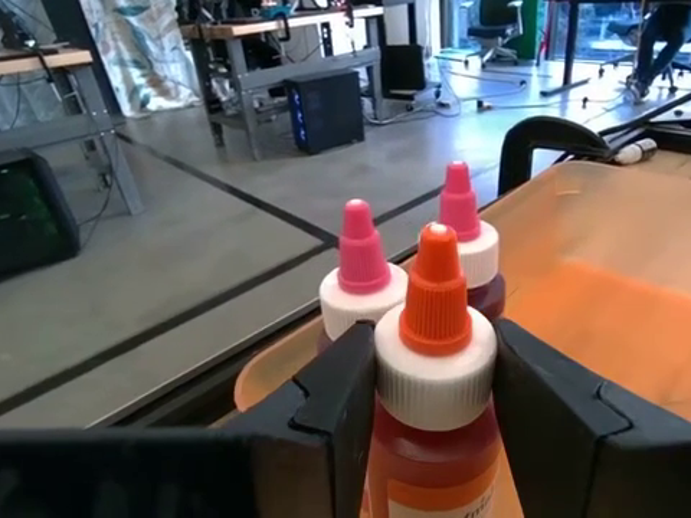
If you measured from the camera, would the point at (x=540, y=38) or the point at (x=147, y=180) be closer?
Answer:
The point at (x=147, y=180).
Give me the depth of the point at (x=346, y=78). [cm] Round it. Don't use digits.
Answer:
Three hundred nine centimetres.
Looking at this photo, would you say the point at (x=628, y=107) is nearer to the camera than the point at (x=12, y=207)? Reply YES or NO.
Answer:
NO.
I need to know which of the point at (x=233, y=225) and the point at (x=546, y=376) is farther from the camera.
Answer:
The point at (x=233, y=225).
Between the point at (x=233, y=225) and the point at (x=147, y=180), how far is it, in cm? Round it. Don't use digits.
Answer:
One hundred seven centimetres.
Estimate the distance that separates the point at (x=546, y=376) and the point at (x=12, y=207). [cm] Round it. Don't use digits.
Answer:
Two hundred fifty-three centimetres.
